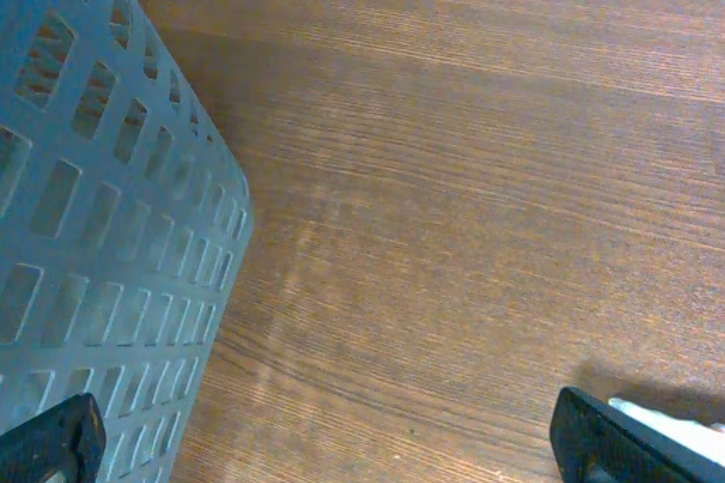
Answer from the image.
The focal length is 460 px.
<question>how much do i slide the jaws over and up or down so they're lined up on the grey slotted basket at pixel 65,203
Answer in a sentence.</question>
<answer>You'd go 9.1 centimeters to the left and 1.9 centimeters up.</answer>
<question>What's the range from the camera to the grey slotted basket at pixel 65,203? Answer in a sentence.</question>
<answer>I'd estimate 15.7 centimeters.</answer>
